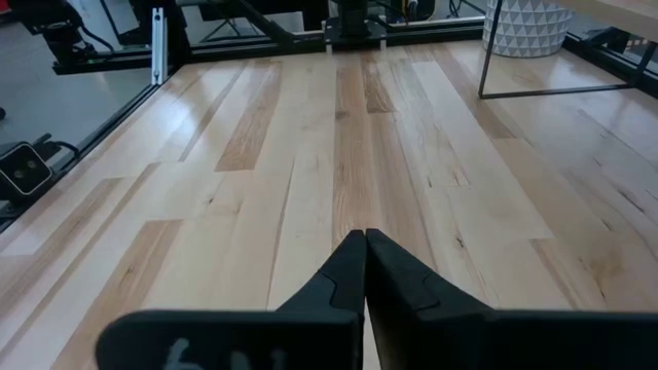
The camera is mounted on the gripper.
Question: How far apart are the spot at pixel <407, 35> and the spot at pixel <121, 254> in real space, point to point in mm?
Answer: about 617 millimeters

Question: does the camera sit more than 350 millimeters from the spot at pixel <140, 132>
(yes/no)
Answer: yes

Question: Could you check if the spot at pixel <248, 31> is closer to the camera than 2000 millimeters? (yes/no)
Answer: yes

